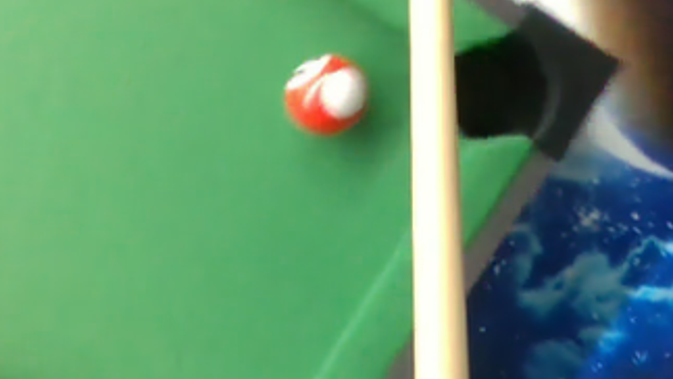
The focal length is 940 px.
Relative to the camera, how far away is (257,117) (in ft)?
1.051

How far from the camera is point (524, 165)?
0.992 feet

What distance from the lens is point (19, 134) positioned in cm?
32.4

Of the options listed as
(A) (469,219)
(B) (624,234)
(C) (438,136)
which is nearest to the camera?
(C) (438,136)

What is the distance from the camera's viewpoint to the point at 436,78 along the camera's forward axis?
19.2 cm

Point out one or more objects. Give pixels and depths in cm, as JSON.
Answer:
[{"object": "pale wooden cue stick", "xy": [436, 171], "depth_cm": 18.3}, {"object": "miniature pool table", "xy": [36, 153], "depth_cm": 32.5}, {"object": "pool ball", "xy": [326, 94], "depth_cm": 29.6}]

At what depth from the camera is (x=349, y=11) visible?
31.5cm

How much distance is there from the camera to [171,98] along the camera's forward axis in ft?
1.054

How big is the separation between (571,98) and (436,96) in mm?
123

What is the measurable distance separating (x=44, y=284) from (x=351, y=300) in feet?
0.330

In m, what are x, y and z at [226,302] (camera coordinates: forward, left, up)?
(0.324, 0.037, -0.038)

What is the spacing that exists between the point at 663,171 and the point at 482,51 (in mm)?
110

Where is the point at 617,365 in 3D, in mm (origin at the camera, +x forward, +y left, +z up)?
(375, -115, -73)

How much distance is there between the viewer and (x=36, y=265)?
327mm

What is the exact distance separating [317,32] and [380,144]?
4.3cm

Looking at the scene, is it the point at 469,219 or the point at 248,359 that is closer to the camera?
the point at 469,219

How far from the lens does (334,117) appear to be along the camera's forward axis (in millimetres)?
298

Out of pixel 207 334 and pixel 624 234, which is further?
pixel 624 234
